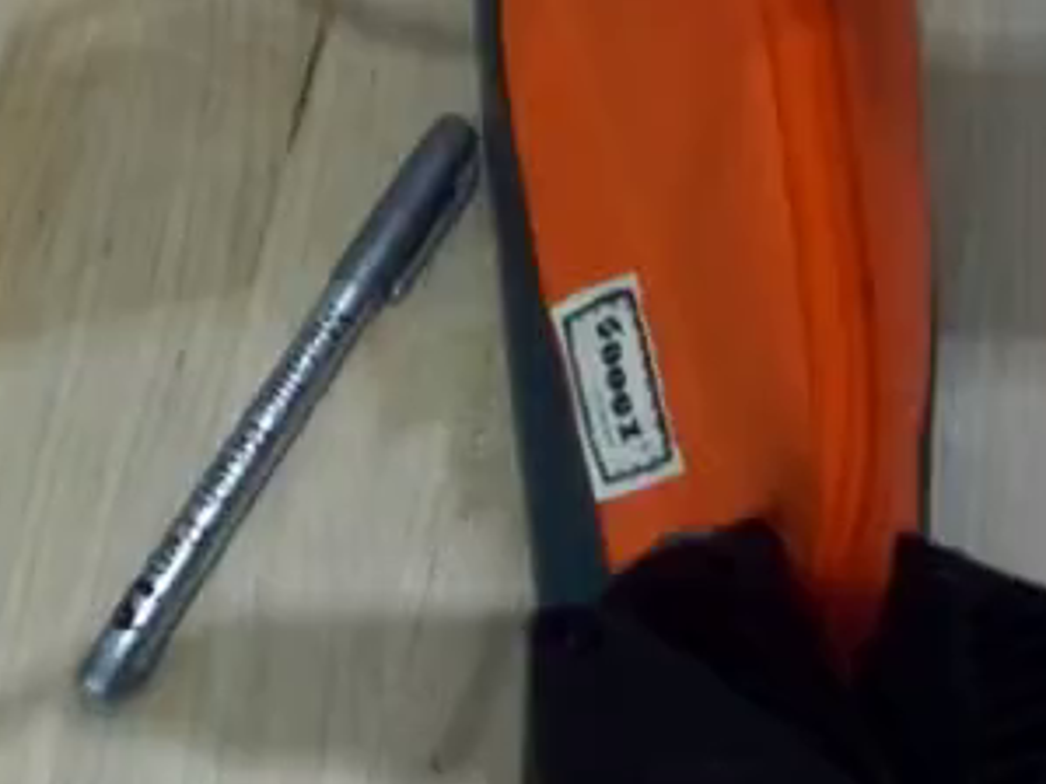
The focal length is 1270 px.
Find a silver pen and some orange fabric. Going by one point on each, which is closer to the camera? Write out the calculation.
Silver pen: at (267, 418), depth ≈ 26.3 cm
Orange fabric: at (704, 236), depth ≈ 20.3 cm
Compare the depths: 20.3 < 26.3
Closer: orange fabric
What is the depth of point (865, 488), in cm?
18.3
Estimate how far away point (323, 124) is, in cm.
28.7
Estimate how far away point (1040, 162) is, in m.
0.28
